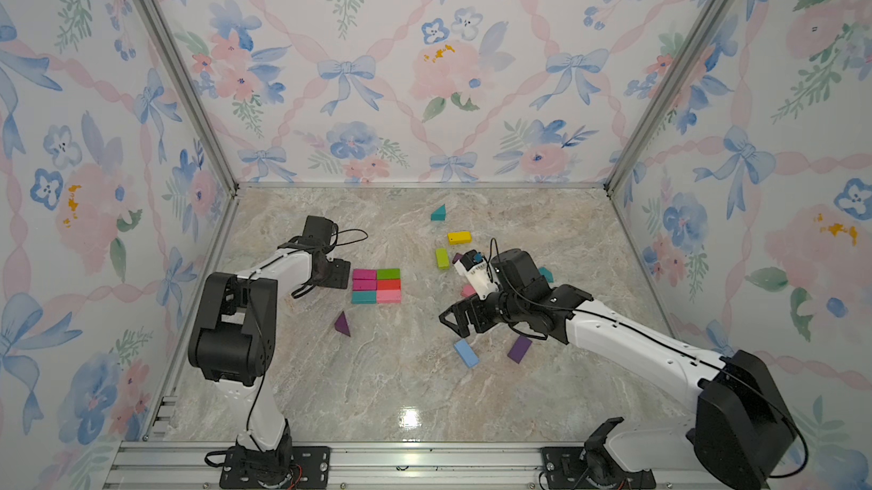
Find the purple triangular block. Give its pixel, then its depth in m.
(341, 324), 0.923 m
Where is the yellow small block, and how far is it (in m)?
(454, 239), 1.098 m
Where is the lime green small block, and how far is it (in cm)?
(442, 255), 106.3 cm
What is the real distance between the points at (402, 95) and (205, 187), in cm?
61.7
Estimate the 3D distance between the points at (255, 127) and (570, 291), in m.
0.908
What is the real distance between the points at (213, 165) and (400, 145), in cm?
55.2
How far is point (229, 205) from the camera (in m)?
1.249
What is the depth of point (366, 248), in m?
1.088
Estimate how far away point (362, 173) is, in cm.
123.9
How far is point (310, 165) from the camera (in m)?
1.213
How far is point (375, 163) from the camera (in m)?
1.213
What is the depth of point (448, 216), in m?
1.163
